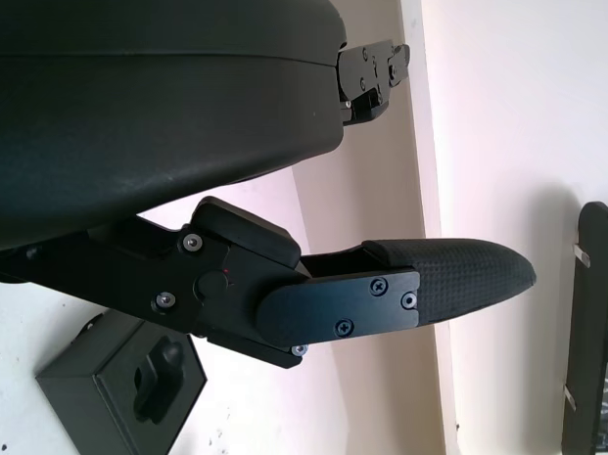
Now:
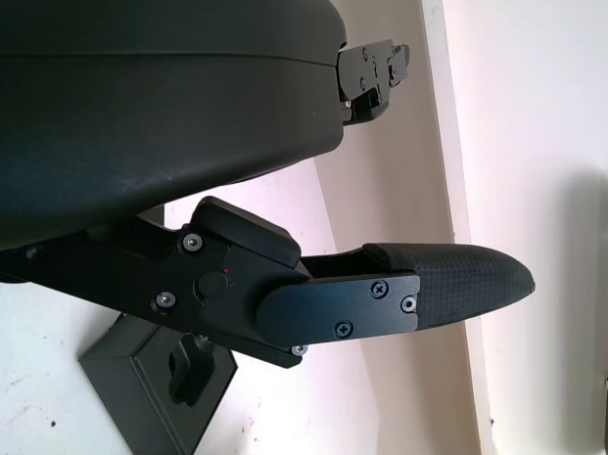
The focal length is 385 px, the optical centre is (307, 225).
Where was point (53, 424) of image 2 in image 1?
[4, 447]
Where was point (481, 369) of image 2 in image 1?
[449, 375]
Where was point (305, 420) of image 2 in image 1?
[275, 428]
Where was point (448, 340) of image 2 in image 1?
[418, 346]
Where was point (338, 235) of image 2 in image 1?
[312, 241]
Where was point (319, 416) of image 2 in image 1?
[289, 423]
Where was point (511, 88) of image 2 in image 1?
[485, 103]
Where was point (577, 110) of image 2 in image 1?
[545, 127]
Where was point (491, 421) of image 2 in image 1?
[457, 426]
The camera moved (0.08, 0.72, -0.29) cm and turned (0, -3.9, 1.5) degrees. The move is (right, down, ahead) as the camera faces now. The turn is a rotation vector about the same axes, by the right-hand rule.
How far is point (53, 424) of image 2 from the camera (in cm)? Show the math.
Same point in image 1: (4, 447)
Lens distortion: small
Without the rotation = (4, 447) rotated by (0, 3.9, -1.5) degrees = (50, 443)
Parallax in y = 443 - 424 = 19 px
Pixels from centre = 443 - 225 = 218 px
Depth = (focal length · move down - pixels from centre · move ahead) / parallax = (385 · 0.72 - 218 · (-0.29)) / 19 = (277.2 - (-63.22)) / 19 = 340.42 / 19 = 17.9 cm
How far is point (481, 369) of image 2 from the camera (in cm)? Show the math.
Same point in image 1: (449, 375)
Lens distortion: small
Without the rotation = (449, 375) rotated by (0, 3.9, -1.5) degrees = (484, 375)
Parallax in y = 375 - 369 = 6 px, too small to triangulate
Depth ≈ 48.9 cm
